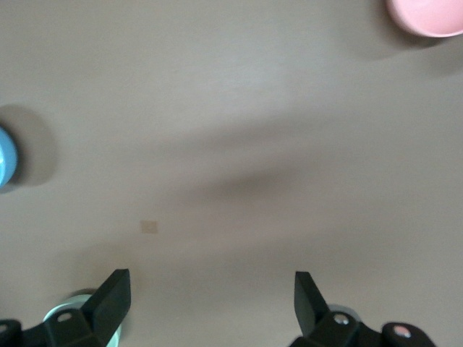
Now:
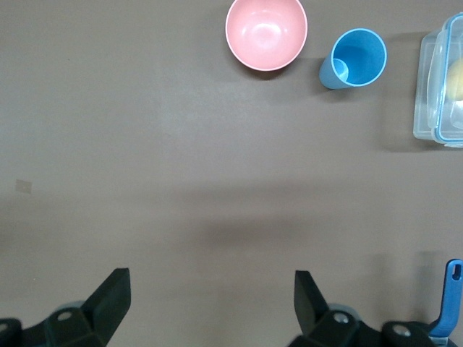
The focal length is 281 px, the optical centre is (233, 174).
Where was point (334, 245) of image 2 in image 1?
out of view
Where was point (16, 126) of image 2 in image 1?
[128, 162]
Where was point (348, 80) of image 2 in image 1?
out of view
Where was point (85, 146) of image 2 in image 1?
[211, 169]
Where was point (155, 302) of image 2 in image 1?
hidden
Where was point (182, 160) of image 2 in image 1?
[329, 165]
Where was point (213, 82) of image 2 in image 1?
[359, 63]
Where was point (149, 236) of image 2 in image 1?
[298, 256]
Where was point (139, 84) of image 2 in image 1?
[266, 83]
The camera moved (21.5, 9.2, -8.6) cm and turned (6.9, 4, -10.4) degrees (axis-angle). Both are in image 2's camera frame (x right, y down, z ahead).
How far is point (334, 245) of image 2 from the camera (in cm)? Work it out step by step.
In image 1: out of view, so can't triangulate
Depth by eye ≈ 56.1 cm
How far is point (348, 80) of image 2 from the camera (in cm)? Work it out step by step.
In image 1: out of view, so can't triangulate
Depth by eye ≈ 50.8 cm
